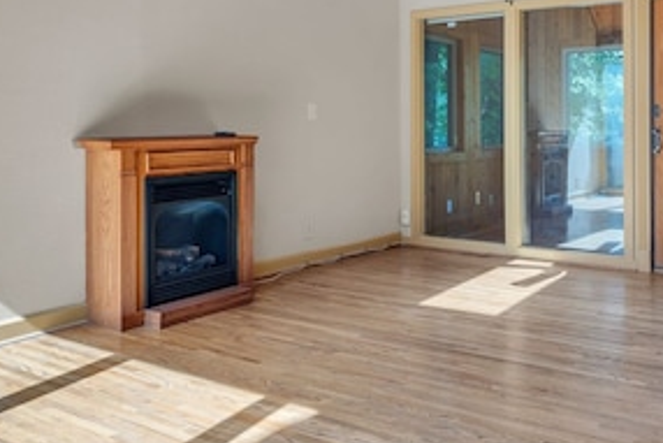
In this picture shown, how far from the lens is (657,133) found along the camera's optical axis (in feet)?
16.2

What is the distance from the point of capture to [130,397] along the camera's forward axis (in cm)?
317

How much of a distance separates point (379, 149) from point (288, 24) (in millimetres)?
1446

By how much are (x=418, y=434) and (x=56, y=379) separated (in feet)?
5.70

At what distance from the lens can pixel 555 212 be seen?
565cm

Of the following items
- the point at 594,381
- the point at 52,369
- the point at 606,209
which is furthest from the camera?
the point at 606,209

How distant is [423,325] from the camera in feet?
13.1

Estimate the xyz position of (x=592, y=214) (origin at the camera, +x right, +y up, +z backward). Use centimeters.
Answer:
(208, 5, -540)

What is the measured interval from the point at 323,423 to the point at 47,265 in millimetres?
2164

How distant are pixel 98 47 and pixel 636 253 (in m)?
3.92

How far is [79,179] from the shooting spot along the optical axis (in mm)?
4311

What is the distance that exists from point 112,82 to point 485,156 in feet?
10.1

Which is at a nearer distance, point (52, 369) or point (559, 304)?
point (52, 369)

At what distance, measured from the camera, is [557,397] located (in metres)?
2.86

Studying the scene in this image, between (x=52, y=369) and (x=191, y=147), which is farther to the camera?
(x=191, y=147)

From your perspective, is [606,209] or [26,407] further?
[606,209]

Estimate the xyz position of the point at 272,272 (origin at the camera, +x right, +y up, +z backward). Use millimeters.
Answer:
(-402, -366, -5461)

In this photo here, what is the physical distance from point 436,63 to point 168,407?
4.20 metres

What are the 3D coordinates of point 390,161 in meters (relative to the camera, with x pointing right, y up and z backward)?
(0.57, 0.56, -6.46)

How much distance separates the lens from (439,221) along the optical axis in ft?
21.0

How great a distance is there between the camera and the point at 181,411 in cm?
299

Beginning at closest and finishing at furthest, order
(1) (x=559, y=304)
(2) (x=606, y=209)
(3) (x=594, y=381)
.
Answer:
(3) (x=594, y=381), (1) (x=559, y=304), (2) (x=606, y=209)

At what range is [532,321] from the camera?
3.99 meters
